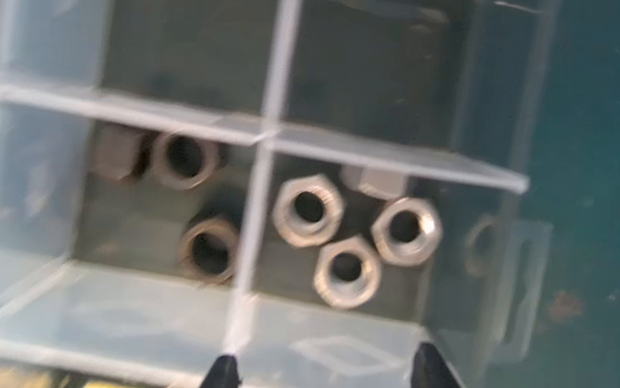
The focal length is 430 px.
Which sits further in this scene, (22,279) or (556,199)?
(556,199)

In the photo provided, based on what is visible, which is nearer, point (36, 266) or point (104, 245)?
point (36, 266)

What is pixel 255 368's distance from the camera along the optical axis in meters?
0.131

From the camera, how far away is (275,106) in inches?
4.52

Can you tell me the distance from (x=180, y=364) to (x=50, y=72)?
0.302 feet

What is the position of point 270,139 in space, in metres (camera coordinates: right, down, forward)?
(-0.011, -0.014, 0.115)

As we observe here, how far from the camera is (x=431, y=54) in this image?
6.44 inches

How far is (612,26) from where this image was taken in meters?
0.164

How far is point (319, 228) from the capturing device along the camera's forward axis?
16.6 centimetres

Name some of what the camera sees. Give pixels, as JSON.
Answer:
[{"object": "box", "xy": [544, 42]}]

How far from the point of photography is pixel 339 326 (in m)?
0.167

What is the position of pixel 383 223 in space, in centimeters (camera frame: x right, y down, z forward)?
(2.8, 0.9, 16.4)

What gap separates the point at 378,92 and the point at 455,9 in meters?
0.041

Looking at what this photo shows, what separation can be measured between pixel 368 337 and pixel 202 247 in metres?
0.069

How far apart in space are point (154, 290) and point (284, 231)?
0.174ft

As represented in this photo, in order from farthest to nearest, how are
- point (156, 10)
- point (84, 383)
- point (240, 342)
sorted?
point (84, 383)
point (156, 10)
point (240, 342)

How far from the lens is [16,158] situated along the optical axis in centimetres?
12.6

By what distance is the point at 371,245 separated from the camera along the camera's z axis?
0.173m
